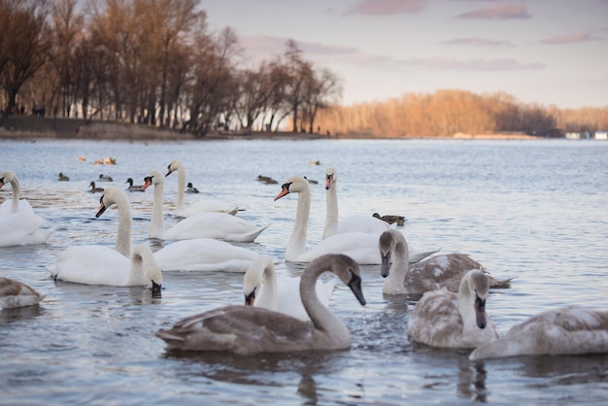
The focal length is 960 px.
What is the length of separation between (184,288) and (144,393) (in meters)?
3.97

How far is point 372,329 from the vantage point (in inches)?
324

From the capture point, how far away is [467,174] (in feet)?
133

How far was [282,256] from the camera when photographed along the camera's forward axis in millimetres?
13023

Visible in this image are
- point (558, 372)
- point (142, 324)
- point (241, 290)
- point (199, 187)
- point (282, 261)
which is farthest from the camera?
point (199, 187)

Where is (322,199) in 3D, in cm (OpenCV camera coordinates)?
(48, -9, 2470)

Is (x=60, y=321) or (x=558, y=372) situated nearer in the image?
(x=558, y=372)

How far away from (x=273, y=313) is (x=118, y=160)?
4102cm

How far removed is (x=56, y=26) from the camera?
252 ft

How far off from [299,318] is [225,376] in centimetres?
147

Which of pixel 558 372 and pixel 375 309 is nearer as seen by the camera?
pixel 558 372

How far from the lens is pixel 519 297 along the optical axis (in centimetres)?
987

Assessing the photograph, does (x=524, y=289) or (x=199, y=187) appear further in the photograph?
(x=199, y=187)

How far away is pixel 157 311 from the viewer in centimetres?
888

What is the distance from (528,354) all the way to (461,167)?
41.6m

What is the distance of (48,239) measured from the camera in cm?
1388

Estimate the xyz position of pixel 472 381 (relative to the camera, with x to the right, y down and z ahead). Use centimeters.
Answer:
(115, 122, 659)

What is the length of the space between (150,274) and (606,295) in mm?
4688

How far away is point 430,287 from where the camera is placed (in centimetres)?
1010

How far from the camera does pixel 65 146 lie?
62.4 metres

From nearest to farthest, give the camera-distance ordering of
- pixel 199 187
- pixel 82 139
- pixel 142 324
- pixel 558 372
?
pixel 558 372 → pixel 142 324 → pixel 199 187 → pixel 82 139

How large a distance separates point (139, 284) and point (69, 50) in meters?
71.8

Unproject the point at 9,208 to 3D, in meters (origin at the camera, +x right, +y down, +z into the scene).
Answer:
(-4.33, 0.08, 14.16)
